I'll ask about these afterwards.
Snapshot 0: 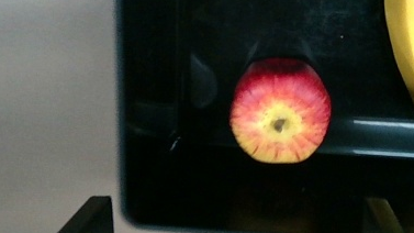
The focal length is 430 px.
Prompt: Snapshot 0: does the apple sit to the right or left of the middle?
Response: Right.

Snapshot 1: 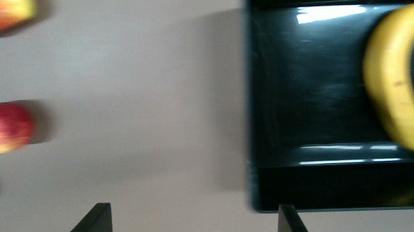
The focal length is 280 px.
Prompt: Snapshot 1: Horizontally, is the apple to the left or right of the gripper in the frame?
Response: Left.

